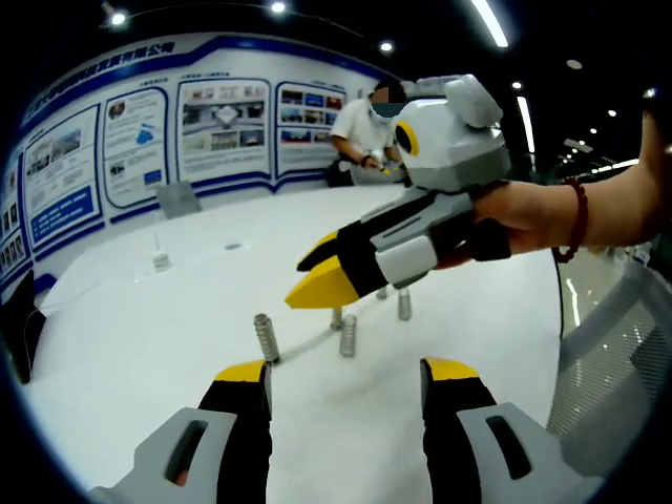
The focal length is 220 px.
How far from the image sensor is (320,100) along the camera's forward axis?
2151mm

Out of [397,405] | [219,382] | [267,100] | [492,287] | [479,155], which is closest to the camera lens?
[219,382]

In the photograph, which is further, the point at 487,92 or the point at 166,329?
the point at 166,329

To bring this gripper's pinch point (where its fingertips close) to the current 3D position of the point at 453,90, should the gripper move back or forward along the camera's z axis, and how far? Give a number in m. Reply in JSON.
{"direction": "back", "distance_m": 0.026}

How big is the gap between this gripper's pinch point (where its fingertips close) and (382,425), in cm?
8.2

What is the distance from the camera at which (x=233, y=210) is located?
2.723ft

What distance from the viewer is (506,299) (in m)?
0.275

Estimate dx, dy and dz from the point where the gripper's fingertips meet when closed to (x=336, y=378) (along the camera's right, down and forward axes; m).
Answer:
(-0.008, 0.052, 0.067)

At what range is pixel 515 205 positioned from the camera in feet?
0.362

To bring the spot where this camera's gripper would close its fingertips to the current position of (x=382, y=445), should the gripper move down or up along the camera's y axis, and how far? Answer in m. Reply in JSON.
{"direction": "down", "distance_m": 0.082}

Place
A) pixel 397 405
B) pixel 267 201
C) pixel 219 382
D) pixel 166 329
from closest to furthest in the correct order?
pixel 219 382, pixel 397 405, pixel 166 329, pixel 267 201

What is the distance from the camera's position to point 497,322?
0.766ft

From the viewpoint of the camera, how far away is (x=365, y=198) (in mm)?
1005

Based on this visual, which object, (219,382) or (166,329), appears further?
(166,329)

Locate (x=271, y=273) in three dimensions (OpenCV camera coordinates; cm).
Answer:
(-11.7, 2.8, 36.2)

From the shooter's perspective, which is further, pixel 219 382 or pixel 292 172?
pixel 292 172

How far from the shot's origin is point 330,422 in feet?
0.461

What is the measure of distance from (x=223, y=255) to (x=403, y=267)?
41.6 centimetres

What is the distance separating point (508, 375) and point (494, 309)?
4.83 inches

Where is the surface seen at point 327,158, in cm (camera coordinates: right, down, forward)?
(-17.2, -122.3, 255.0)

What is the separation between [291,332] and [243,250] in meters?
0.282

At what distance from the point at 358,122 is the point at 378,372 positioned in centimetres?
159.4

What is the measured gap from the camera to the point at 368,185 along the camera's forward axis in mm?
1524

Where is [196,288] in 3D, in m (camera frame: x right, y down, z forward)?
(-0.239, 0.051, 0.311)

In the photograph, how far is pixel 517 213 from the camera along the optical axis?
0.368 feet

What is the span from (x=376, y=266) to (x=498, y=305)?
10.31 inches

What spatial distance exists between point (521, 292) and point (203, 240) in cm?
72.1
